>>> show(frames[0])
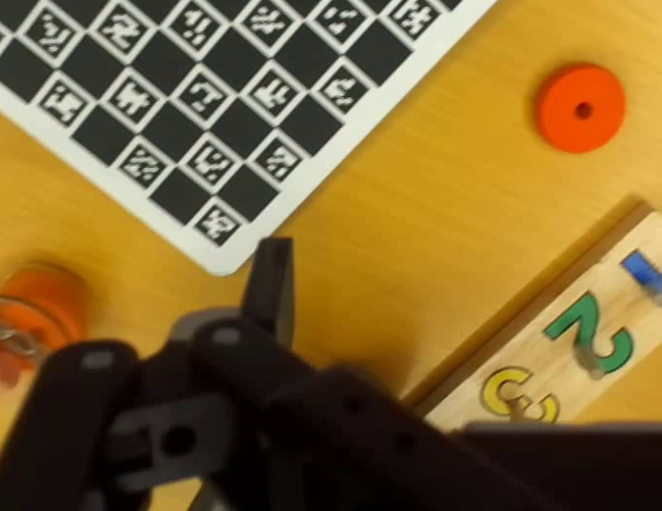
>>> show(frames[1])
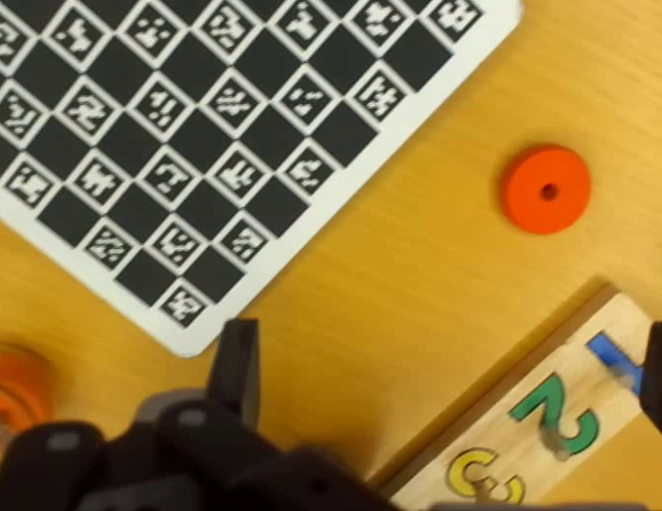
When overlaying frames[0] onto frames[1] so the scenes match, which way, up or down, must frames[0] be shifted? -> Down
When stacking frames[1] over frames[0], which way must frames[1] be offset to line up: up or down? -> Up
